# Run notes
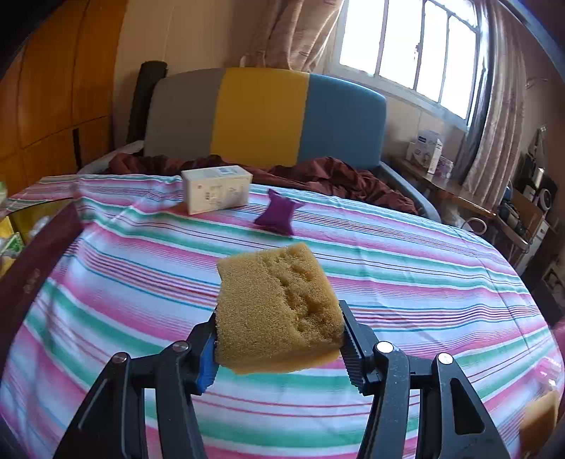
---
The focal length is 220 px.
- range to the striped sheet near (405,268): 27.0 centimetres
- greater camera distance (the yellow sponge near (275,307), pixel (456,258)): pixel (456,258)
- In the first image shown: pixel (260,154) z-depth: 85.4 centimetres
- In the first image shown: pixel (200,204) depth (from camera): 28.7 centimetres
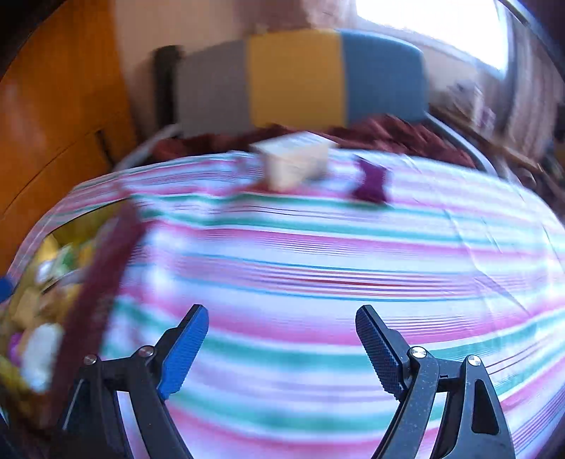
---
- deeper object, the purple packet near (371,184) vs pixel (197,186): pixel (197,186)
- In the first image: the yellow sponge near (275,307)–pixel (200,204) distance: 23.6 centimetres
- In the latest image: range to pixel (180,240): 22.4 centimetres
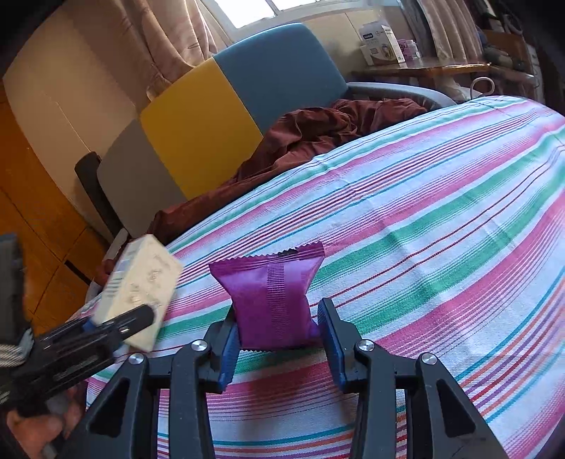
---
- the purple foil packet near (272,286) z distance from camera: 9.8 centimetres
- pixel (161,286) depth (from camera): 18.4 centimetres
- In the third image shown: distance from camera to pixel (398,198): 15.4 centimetres
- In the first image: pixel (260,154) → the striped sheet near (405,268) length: 76.7 centimetres
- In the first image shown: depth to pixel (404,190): 66.4 centimetres
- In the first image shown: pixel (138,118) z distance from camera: 80.9 centimetres
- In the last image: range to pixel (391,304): 10.6 centimetres
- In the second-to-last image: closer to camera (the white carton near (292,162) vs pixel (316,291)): pixel (316,291)
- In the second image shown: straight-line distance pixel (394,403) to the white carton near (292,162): 26.6 centimetres
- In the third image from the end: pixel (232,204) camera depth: 32.1 centimetres
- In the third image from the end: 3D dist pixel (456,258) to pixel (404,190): 42.0 centimetres
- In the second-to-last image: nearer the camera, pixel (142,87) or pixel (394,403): pixel (394,403)
